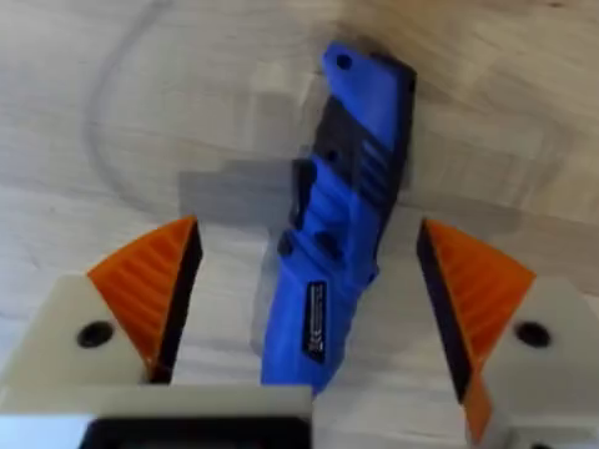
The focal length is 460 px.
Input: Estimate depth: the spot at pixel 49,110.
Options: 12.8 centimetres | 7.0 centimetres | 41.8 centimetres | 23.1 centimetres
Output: 23.1 centimetres
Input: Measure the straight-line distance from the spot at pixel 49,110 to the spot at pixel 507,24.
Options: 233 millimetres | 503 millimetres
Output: 233 millimetres
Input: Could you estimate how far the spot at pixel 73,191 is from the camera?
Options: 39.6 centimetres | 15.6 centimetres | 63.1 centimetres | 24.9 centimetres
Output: 24.9 centimetres
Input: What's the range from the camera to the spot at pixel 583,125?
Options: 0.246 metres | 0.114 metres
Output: 0.246 metres
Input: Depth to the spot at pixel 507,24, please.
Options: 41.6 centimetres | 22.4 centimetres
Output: 22.4 centimetres
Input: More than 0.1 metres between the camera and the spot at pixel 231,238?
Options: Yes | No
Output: Yes
